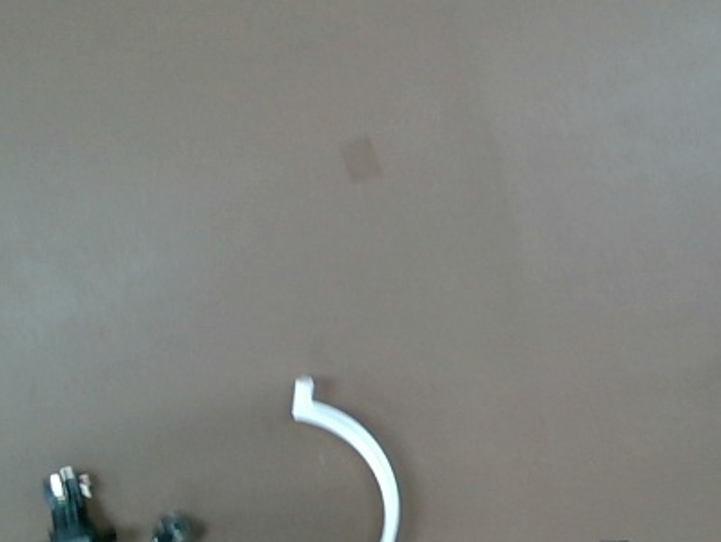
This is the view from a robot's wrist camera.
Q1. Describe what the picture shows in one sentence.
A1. A mostly bare brownish-grey surface has a white curved piece at the bottom, partly cut off by the edge, with two small dark objects at the lower left and a faint darker square patch above.

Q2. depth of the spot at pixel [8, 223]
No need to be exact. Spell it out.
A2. fifty-six centimetres

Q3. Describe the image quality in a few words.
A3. Blurry and grainy, with dull lighting

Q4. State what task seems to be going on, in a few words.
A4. Unclear; possibly handling or assembling parts

